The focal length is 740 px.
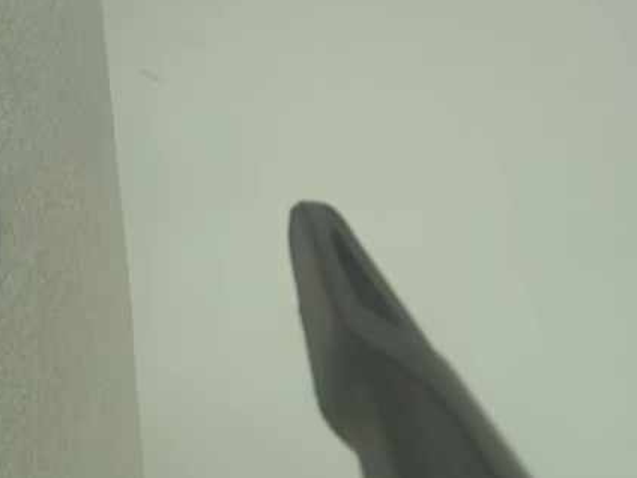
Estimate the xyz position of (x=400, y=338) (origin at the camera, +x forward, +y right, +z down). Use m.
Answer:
(0.088, 0.009, 0.011)

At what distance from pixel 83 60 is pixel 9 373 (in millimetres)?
185

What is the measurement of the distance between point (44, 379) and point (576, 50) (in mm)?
475

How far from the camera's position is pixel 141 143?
608 mm

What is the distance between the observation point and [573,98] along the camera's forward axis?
617 mm

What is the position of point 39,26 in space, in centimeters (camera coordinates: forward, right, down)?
(29.1, -11.8, -9.2)

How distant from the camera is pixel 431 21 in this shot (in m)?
0.588

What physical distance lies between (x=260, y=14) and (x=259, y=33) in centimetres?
1.6

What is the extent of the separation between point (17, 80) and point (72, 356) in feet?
0.551

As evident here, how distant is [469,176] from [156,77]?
263mm

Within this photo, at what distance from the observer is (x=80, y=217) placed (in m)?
0.373

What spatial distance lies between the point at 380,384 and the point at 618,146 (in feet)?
1.965

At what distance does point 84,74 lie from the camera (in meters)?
0.375

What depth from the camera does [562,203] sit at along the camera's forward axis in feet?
2.085

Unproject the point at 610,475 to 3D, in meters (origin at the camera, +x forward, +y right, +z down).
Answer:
(0.778, 0.271, 0.225)

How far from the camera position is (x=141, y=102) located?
59.5cm

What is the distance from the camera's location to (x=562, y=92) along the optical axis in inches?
24.22

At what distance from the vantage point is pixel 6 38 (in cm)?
24.7
